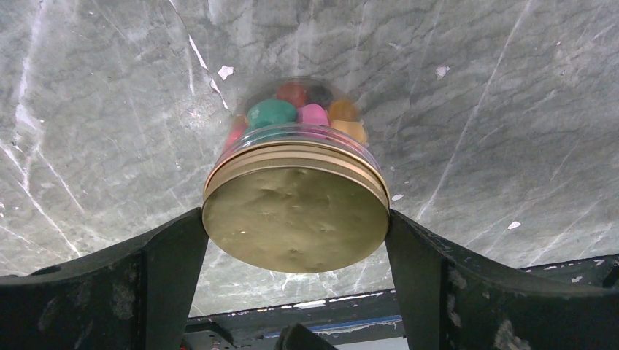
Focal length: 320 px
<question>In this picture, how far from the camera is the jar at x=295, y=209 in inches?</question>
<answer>5.0</answer>
